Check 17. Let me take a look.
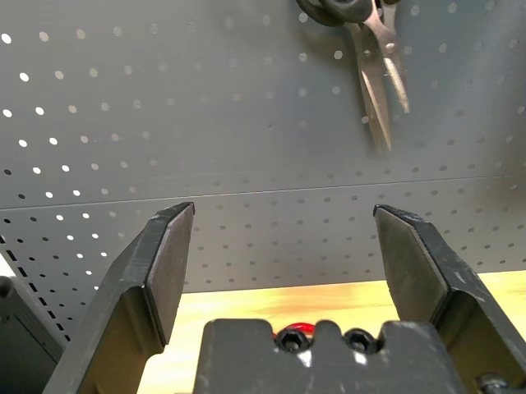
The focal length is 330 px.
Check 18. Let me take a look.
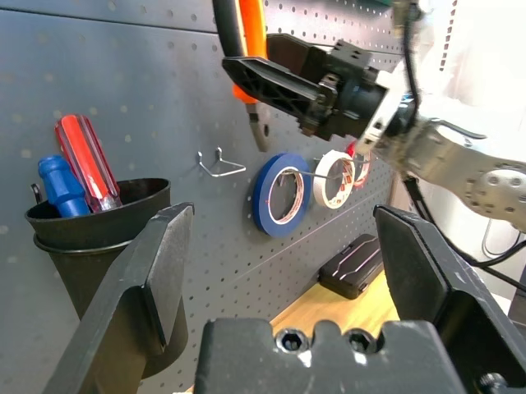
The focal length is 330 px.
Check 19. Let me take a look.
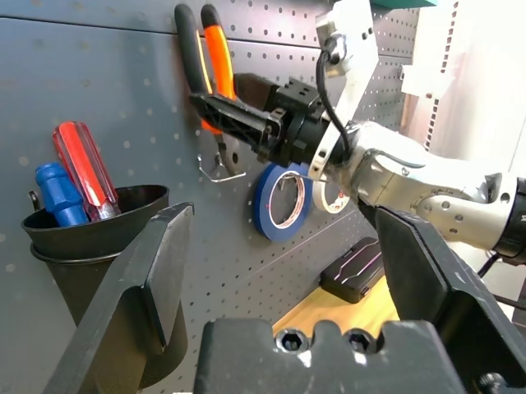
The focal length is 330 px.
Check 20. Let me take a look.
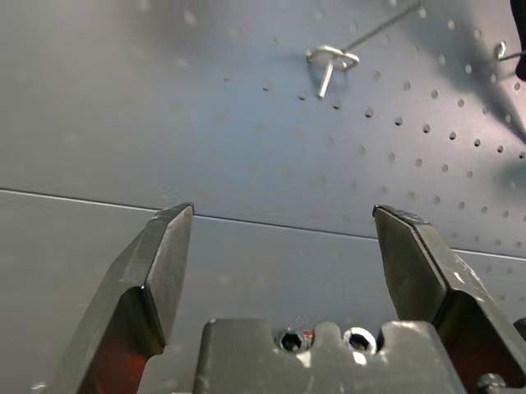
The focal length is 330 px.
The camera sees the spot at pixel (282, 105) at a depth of 0.200 metres.
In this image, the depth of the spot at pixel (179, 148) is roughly 0.186 metres.
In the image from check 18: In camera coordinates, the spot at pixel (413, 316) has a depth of 0.092 metres.
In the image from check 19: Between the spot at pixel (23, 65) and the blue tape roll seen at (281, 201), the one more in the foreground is the spot at pixel (23, 65).
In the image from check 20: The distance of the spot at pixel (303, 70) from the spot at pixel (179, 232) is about 0.138 metres.
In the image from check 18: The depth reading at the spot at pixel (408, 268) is 0.098 metres.
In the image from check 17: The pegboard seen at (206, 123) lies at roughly 0.237 metres from the camera.
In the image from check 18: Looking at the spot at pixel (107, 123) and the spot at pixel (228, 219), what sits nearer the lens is the spot at pixel (107, 123).
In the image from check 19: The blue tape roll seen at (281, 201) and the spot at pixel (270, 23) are 0.220 metres apart.
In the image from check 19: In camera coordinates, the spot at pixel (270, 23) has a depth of 0.355 metres.
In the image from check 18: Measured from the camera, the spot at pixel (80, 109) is 0.237 metres away.
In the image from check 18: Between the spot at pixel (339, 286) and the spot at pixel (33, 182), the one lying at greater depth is the spot at pixel (339, 286).
